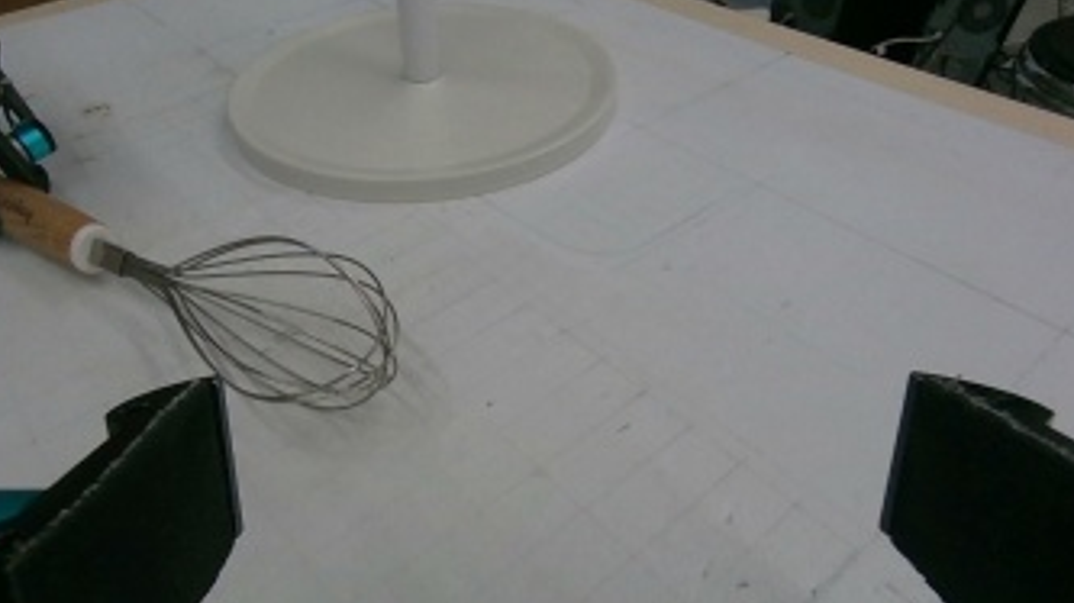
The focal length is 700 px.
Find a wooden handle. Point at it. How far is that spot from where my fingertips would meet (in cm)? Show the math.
Where the fingertips would meet: at (538, 414), depth ≈ 11.2 cm
Wooden handle: at (43, 224), depth ≈ 28.5 cm
Ahead = object depth − fingertip depth = 28.5 − 11.2 = 17.3 cm
Right of the fingertips ≈ -18.9 cm
Down from the fingertips ≈ -6.8 cm
Distance = √(ahead² + right² + down²) = √(17.3² + (-18.9)² + (-6.8)²) = 26.5 cm
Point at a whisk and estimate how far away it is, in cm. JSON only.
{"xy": [282, 307], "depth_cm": 27.0}
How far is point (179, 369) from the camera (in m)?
0.250
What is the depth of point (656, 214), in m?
0.301
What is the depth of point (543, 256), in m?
0.284
